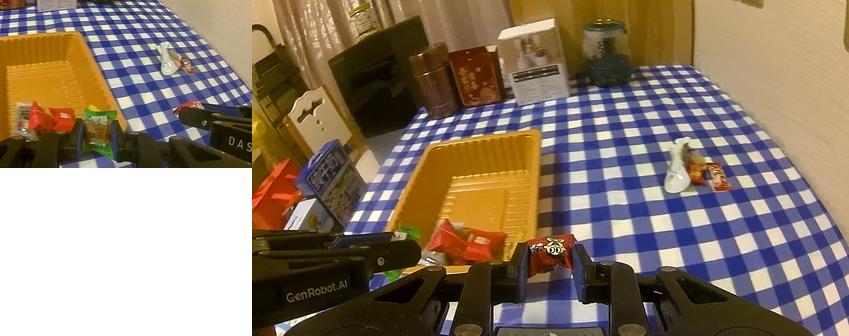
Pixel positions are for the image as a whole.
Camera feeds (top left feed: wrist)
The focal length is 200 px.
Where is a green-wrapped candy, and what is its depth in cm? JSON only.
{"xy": [98, 131], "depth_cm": 13.8}
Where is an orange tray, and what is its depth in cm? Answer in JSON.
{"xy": [39, 45], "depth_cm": 42.8}
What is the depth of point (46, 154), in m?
0.08
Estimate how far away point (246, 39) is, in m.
0.47
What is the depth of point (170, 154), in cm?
8.8
